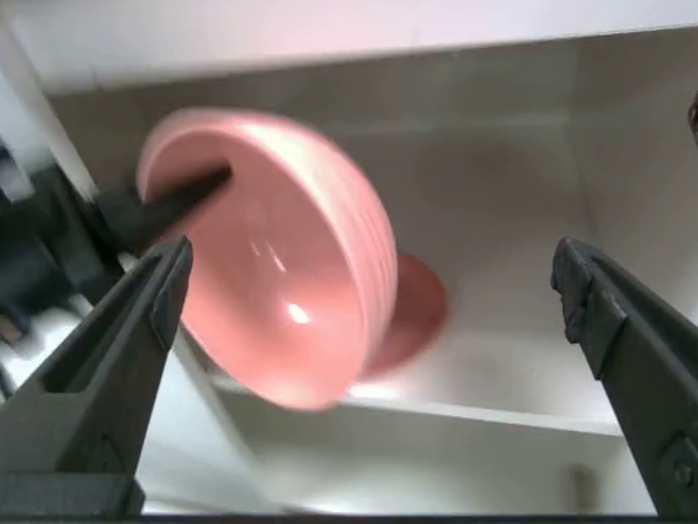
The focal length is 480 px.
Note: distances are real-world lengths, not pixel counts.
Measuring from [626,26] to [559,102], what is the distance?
1.700 feet

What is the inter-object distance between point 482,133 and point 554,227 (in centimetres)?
21.1

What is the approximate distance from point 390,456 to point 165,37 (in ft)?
1.913

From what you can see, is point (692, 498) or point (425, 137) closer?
point (692, 498)

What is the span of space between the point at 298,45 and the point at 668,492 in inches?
7.29

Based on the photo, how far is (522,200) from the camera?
1.778 feet

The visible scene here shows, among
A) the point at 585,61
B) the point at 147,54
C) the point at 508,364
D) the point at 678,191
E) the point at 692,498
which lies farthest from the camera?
the point at 585,61

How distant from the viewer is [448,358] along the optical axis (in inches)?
16.19

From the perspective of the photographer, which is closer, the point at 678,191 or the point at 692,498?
the point at 692,498

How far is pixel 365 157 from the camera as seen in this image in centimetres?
66.2

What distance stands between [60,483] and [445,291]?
1.366 feet

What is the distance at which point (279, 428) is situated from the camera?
69.1 centimetres

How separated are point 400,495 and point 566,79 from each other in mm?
579

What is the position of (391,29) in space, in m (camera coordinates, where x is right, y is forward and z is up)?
(0.017, 0.180, 0.089)

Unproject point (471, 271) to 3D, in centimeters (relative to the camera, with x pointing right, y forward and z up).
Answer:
(12.5, 47.7, -1.1)

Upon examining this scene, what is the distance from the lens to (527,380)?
385mm

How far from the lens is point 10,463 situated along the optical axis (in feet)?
0.212

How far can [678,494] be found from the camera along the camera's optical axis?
0.075 metres

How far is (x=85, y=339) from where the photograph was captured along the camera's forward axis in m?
0.088

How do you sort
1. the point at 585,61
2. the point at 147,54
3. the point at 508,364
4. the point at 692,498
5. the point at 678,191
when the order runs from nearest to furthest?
the point at 692,498, the point at 147,54, the point at 678,191, the point at 508,364, the point at 585,61

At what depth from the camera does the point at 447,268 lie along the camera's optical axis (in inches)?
19.06

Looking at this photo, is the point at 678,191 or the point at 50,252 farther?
the point at 678,191

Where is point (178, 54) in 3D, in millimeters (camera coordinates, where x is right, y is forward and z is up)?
(-73, 202, 89)
